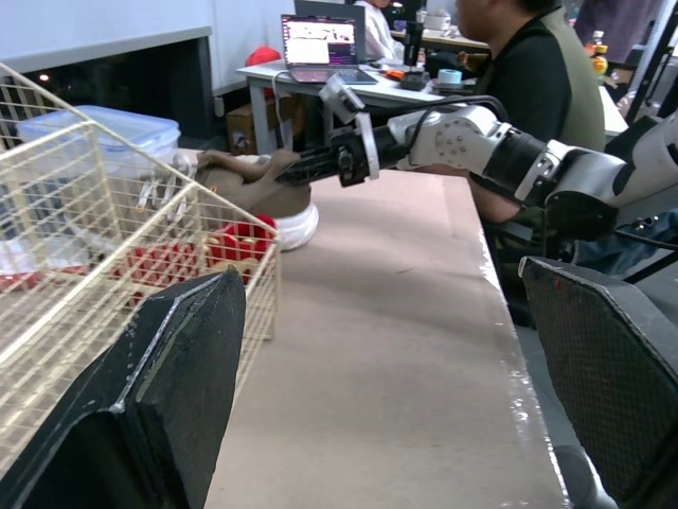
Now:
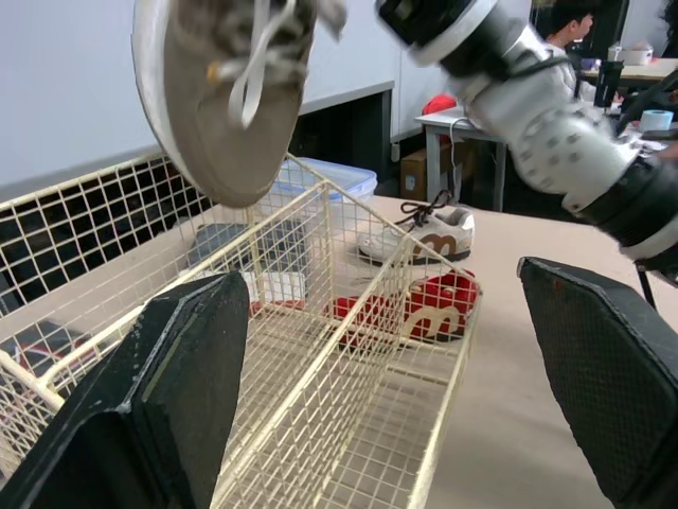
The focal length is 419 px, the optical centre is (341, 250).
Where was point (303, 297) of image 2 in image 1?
[88, 261]
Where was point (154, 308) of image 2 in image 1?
on the gripper
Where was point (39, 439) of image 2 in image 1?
on the gripper
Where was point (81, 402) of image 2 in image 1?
on the gripper
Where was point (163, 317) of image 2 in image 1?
on the gripper
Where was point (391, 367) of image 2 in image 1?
hidden
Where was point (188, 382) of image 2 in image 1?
on the gripper
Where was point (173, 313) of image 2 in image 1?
on the gripper
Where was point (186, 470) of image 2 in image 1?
on the gripper
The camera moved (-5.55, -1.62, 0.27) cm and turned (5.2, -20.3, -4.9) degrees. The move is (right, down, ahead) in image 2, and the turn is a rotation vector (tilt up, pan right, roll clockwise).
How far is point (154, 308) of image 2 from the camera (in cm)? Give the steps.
Match in image 1: it moves with the camera, so can't triangulate
Depth ≈ 7.0 cm
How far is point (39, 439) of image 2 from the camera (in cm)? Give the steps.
Match in image 1: it moves with the camera, so can't triangulate
Depth ≈ 5.4 cm
